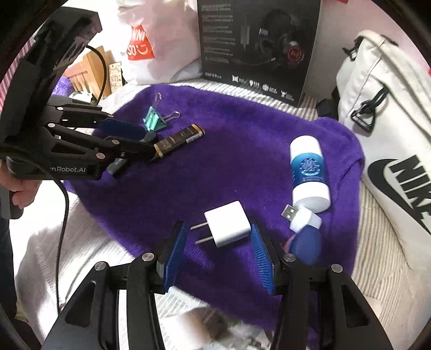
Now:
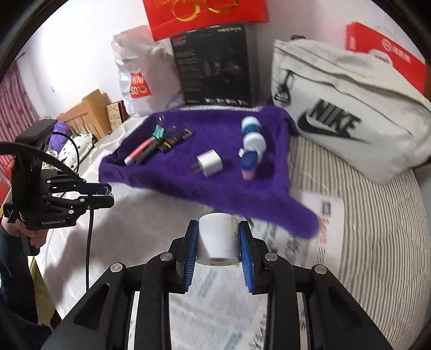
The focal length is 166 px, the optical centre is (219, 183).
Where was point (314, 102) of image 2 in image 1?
[407, 156]
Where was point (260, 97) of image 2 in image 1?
[308, 92]
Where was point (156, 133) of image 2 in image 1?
[147, 119]
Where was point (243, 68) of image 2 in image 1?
[303, 50]
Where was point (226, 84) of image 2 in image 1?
[269, 64]
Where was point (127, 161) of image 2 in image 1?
hidden
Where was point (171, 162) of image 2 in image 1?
[158, 190]
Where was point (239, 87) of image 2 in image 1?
[288, 73]
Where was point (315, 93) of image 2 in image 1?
[411, 141]
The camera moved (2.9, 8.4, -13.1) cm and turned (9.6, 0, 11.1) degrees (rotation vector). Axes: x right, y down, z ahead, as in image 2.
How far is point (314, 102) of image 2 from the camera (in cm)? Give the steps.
In image 1: (407, 156)
Lens distortion: too large to triangulate
Depth: about 22.4 cm
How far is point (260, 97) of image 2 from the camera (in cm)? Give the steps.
In image 1: (308, 92)
Lens distortion: too large to triangulate
Depth: about 44.6 cm
